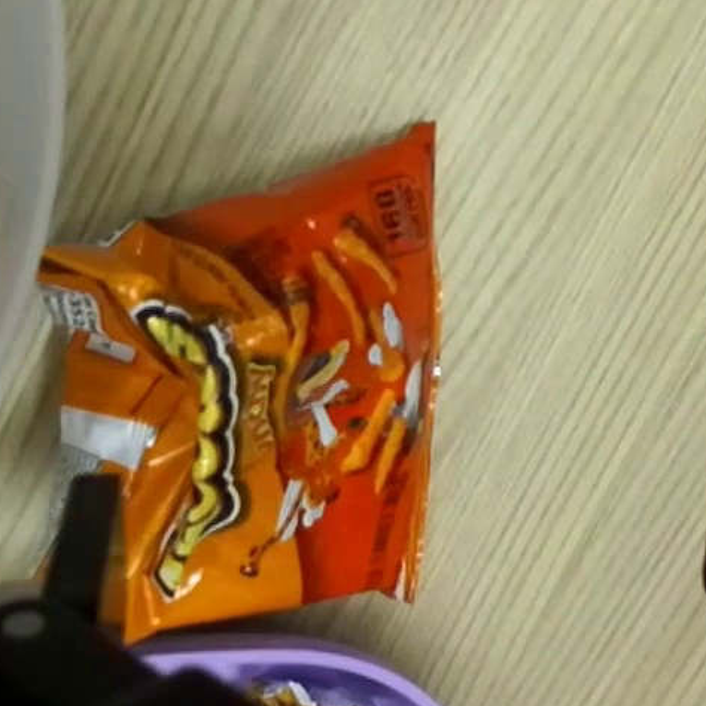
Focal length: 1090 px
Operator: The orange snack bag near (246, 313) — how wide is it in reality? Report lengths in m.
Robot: Somewhere near 0.086 m.
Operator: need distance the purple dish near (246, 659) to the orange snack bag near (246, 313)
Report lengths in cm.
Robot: Looks like 9.5 cm.
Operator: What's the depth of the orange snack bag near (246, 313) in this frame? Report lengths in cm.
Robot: Approximately 20.4 cm.
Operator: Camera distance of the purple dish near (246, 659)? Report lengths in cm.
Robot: Roughly 25.8 cm.
